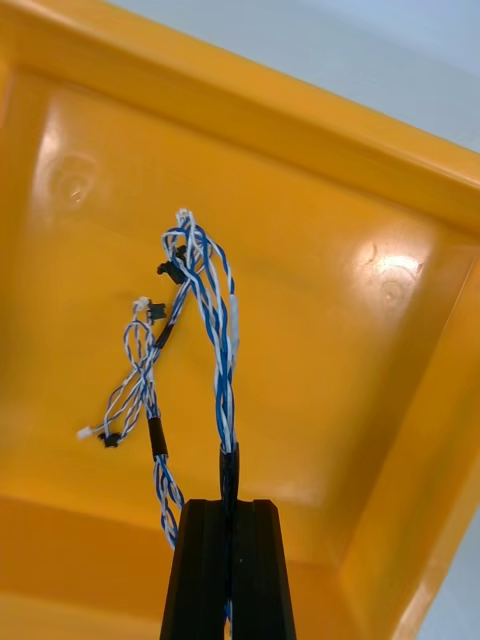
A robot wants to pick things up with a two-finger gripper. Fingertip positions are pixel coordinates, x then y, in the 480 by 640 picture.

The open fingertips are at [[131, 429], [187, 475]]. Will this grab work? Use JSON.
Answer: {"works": false, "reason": "slips"}

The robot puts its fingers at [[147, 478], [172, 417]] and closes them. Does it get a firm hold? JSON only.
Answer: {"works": false, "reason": "slips"}

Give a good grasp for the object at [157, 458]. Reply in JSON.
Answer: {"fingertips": [[122, 459], [197, 447]]}

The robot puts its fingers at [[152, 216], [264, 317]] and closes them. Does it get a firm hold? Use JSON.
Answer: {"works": true}

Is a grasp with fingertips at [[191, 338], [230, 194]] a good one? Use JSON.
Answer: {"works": false, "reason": "finger_hits_object"}

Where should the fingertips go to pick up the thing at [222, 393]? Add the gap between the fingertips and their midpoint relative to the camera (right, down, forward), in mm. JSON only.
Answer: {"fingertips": [[123, 259], [263, 285]], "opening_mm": 85, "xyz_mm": [-22, -28, 237]}

